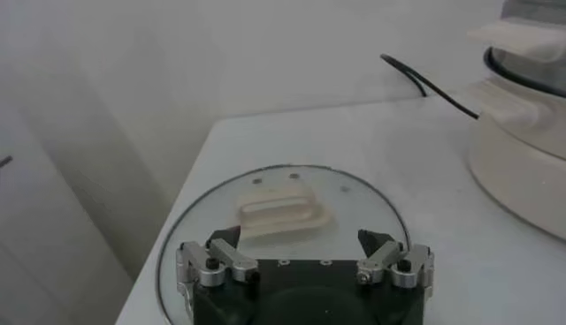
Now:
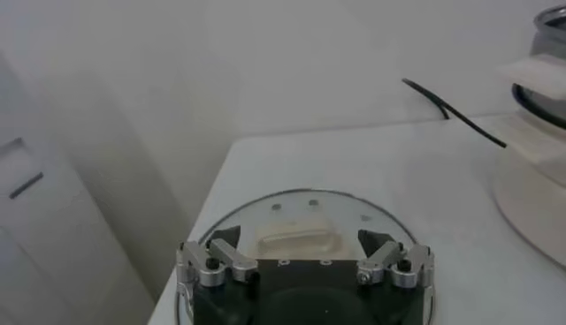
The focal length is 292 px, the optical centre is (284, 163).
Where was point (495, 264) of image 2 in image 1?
[469, 226]
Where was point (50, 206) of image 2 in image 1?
[20, 190]
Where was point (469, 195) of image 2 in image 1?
[445, 165]
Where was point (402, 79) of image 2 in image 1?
[381, 55]
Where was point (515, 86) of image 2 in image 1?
[487, 51]
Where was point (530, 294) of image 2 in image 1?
[500, 250]
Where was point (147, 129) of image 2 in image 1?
[123, 111]
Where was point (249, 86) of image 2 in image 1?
[228, 64]
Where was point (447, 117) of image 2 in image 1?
[425, 94]
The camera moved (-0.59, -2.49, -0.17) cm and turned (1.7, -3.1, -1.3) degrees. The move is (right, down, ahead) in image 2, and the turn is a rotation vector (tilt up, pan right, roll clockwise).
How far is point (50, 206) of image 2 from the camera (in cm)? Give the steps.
Match in image 1: (20, 190)
Lens distortion: small
Without the rotation = (20, 190) rotated by (-1.7, 3.1, 1.3) degrees = (46, 192)
Disparity in y = 192 - 206 = -14 px
Pixels from centre = 192 - 163 = 29 px
Depth = (focal length × move down - pixels from centre × move ahead) / disparity = (292 × (-2.49) - 29 × (-0.17)) / (-14) = (-727.08 - (-4.93)) / (-14) = -722.15 / (-14) = 51.6 cm
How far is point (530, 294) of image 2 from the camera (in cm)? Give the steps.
Match in image 1: (500, 250)
Lens distortion: small
Without the rotation = (500, 250) rotated by (-1.7, 3.1, 1.3) degrees = (526, 269)
Disparity in y = 269 - 294 = -25 px
Pixels from centre = 269 - 163 = 106 px
Depth = (focal length × move down - pixels from centre × move ahead) / disparity = (292 × (-2.49) - 106 × (-0.17)) / (-25) = (-727.08 - (-18.02)) / (-25) = -709.06 / (-25) = 28.4 cm
